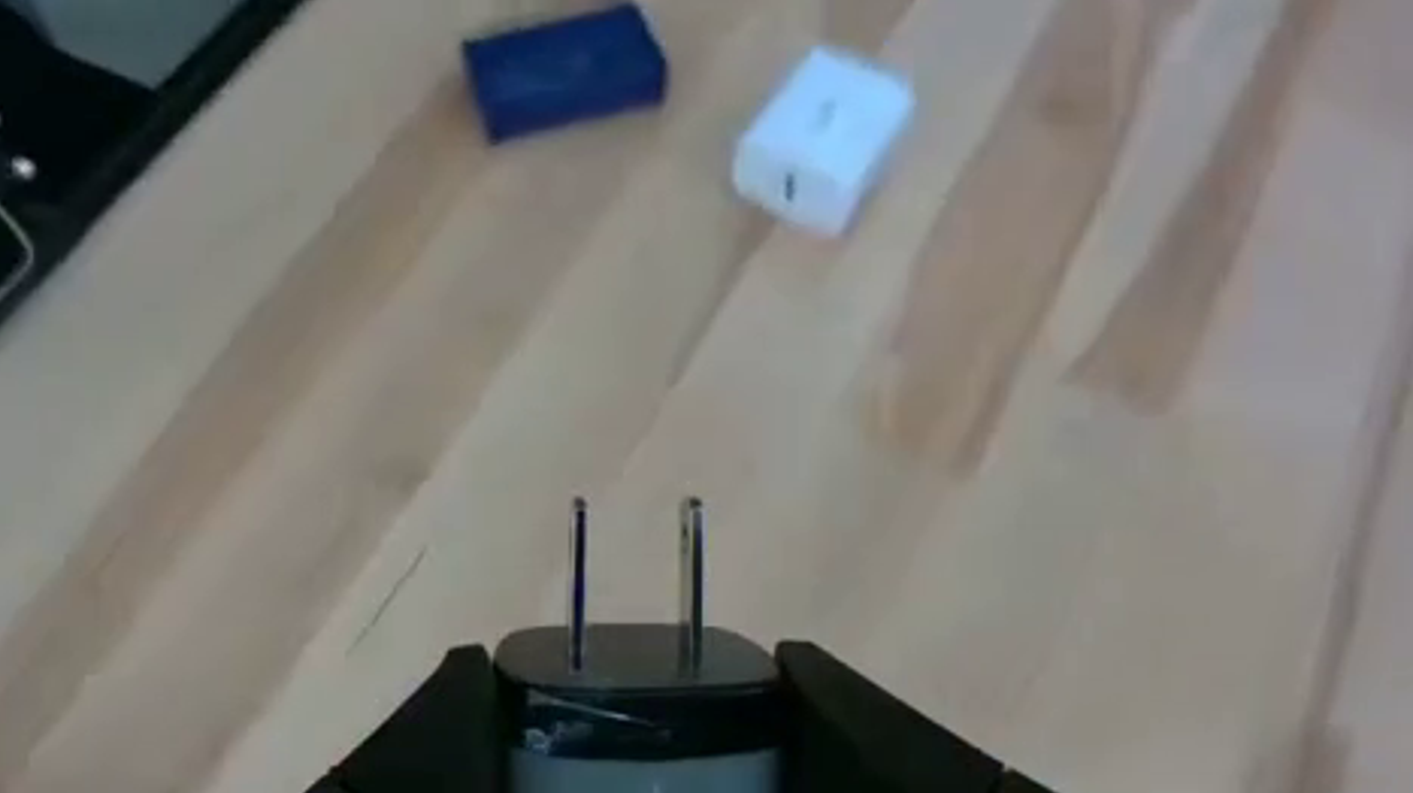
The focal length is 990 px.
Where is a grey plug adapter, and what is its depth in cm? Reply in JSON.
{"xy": [645, 703], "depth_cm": 9.6}
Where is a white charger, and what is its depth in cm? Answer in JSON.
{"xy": [815, 146], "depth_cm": 29.3}
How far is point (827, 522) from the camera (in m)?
0.272
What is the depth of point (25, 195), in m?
0.317
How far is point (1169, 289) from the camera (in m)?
0.300
